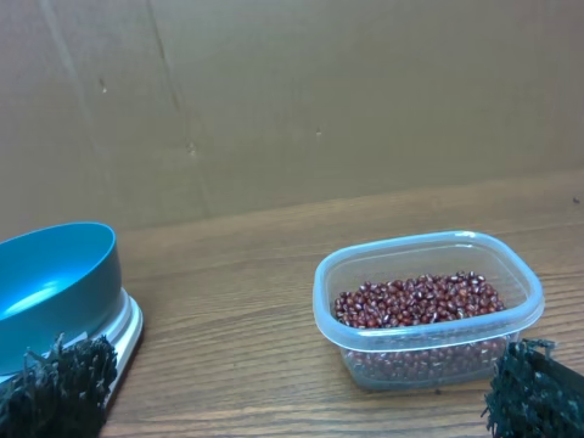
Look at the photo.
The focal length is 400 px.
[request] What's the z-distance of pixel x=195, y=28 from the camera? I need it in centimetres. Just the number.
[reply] 53.2
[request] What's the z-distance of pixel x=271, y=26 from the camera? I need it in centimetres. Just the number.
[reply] 52.7
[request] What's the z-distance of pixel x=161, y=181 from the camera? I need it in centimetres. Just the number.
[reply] 63.3
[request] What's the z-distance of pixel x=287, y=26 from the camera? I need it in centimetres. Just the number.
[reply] 52.7
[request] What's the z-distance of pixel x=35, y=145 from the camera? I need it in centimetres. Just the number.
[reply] 61.3
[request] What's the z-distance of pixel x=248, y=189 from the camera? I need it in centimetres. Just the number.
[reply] 63.4
